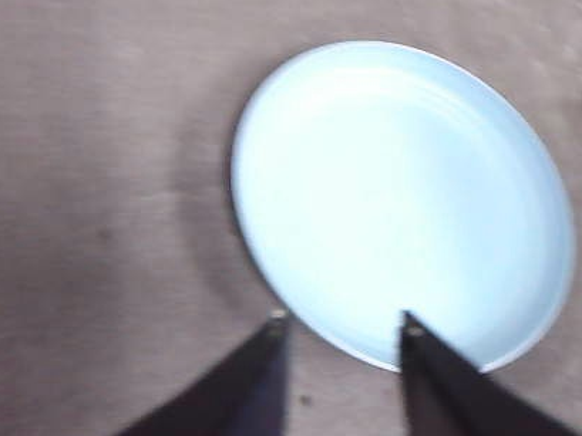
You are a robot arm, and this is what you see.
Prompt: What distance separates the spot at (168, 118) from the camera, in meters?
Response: 0.352 meters

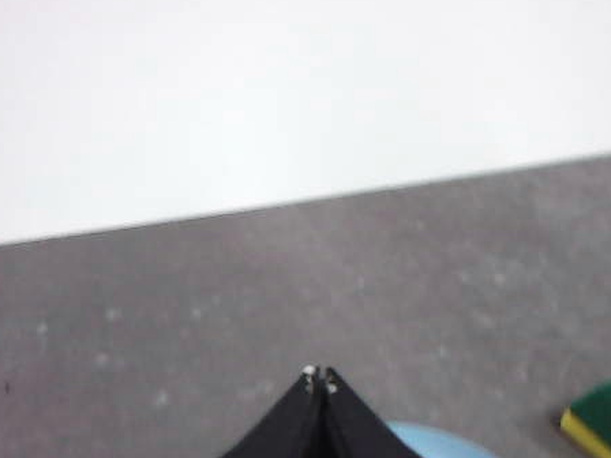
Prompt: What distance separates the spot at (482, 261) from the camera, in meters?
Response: 0.728 meters

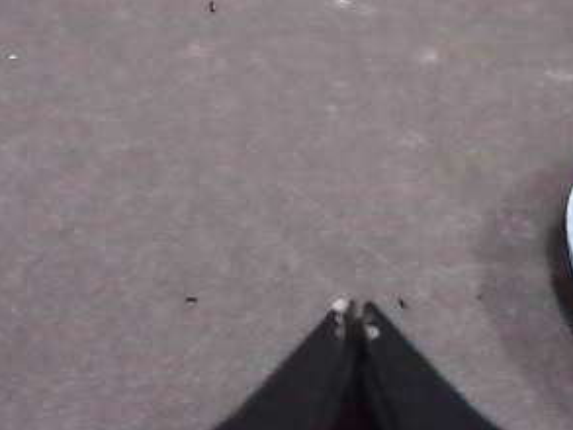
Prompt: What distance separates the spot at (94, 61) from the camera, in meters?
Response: 0.442 meters

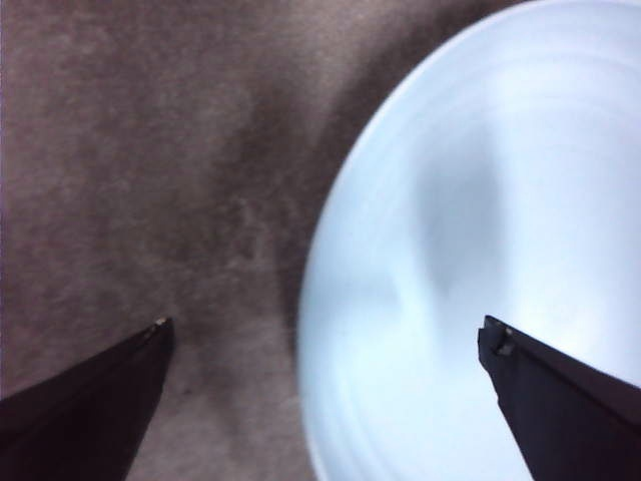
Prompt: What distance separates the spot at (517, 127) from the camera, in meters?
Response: 0.159 meters

